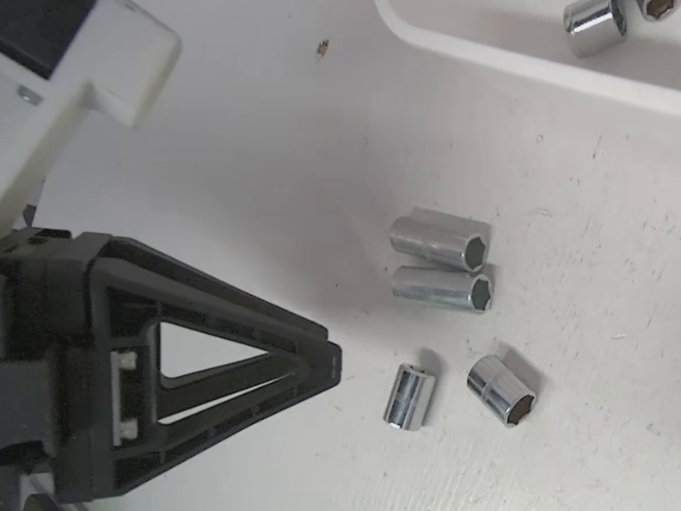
Range to point [544, 477]? I need it in centimetres. Leave out the unit.
Answer: 20.3
Tell me how far it is between point [428, 333] and point [669, 460]. I need it in centimetres. Leave out the unit.
Answer: 11.6
Give me the range from the camera to point [121, 58]. I need it in centimetres. Leave out the unit.
Answer: 19.4
